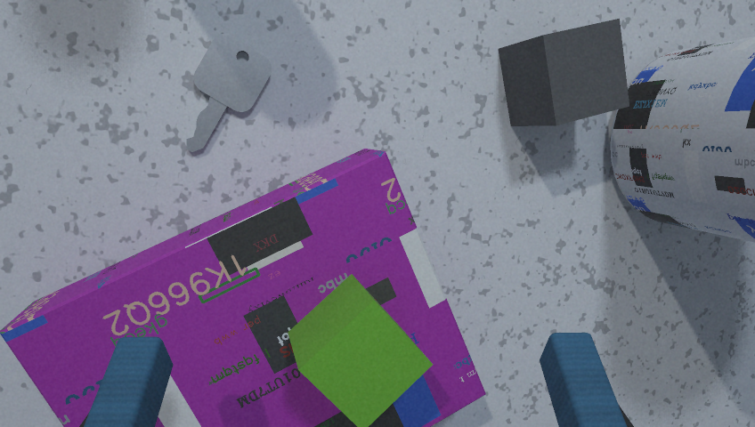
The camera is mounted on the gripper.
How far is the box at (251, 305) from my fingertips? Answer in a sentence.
The straight-line distance between the gripper tips and the box at (251, 305) is 5.0cm.
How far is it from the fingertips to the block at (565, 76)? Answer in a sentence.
Distance from the claw tips to the block at (565, 76) is estimated at 11.5cm.
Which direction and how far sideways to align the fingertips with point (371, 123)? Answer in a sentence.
The arm's lateral step to align the jaws with point (371, 123) is 0.5cm right.
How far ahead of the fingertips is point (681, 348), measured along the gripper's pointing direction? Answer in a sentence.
Counting only the direction the gripper points, point (681, 348) is ahead of the jaw tips by 6.6cm.
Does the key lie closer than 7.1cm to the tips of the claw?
No.
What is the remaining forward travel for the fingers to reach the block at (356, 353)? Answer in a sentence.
Ignoring sideways offset, the block at (356, 353) is ahead of the fingertips along the approach axis by 0.9cm.
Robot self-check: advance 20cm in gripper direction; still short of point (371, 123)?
No.
